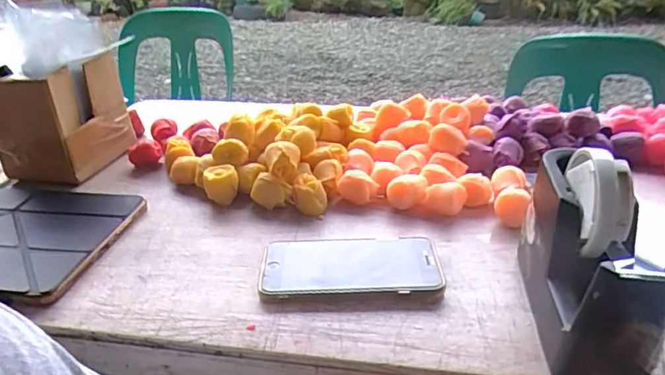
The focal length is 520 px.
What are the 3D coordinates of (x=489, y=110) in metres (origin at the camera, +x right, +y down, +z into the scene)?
(0.229, -0.112, 0.762)

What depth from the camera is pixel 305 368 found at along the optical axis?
1.272 ft

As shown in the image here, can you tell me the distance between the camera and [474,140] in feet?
2.15

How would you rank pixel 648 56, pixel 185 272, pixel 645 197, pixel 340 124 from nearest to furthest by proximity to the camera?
pixel 185 272 → pixel 645 197 → pixel 340 124 → pixel 648 56

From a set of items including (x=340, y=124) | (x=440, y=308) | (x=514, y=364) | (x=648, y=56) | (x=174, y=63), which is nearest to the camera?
(x=514, y=364)

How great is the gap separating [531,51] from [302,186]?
88.9 cm

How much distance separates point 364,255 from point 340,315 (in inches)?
2.82

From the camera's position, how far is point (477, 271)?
18.39 inches

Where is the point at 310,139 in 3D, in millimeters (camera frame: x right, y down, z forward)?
(-25, -55, 594)

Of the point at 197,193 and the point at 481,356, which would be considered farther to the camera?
the point at 197,193

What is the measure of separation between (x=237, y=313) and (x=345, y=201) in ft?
0.65

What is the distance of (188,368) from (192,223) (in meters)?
0.18

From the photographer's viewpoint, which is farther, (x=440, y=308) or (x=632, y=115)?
(x=632, y=115)

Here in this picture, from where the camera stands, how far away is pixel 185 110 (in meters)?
0.93

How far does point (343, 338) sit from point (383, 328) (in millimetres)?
33

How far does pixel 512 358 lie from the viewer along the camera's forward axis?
0.38 meters

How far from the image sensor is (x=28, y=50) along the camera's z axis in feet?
1.95

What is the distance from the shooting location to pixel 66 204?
57.4 cm

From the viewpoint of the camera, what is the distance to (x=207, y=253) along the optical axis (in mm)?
497

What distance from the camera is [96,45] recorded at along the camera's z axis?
0.64 m

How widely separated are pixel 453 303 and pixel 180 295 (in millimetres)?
230

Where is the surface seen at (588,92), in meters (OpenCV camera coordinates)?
(0.627, -0.232, 1.290)

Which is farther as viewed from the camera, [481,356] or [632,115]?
[632,115]
